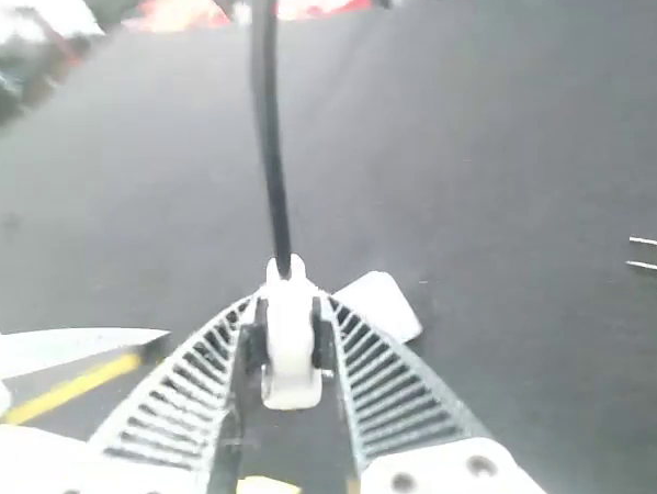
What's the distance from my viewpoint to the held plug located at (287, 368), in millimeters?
120 millimeters.

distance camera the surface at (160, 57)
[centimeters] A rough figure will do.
62 centimeters.

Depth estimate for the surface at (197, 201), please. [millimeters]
384 millimeters.

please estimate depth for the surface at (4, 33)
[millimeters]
1667 millimeters.

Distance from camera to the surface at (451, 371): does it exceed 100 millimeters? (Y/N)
Y.

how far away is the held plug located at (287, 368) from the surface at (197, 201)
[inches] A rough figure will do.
11 inches.

